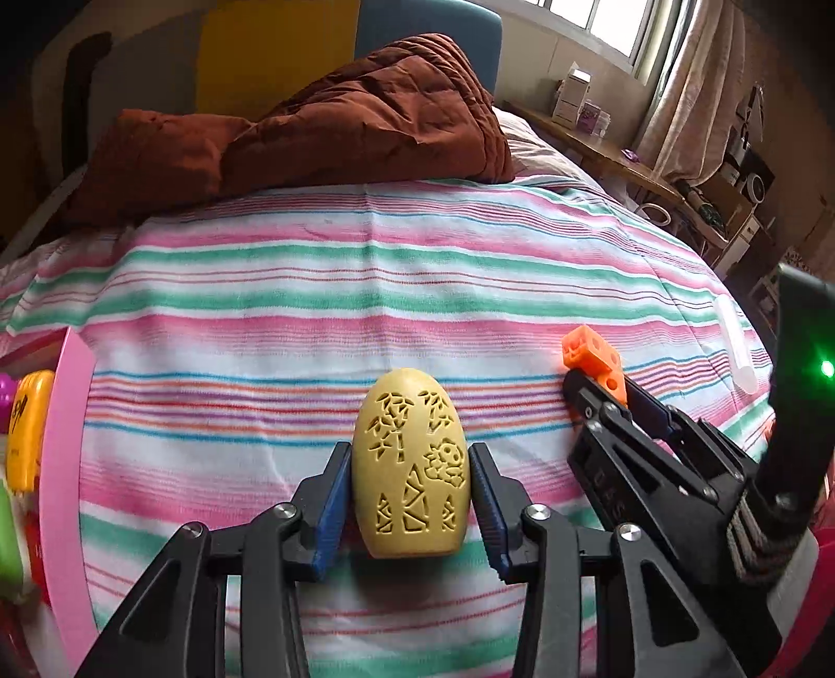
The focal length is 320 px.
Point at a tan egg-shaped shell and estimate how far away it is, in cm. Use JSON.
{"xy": [410, 464], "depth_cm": 9.8}
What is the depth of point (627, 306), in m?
0.233
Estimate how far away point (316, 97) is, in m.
0.269
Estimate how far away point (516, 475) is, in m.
0.137
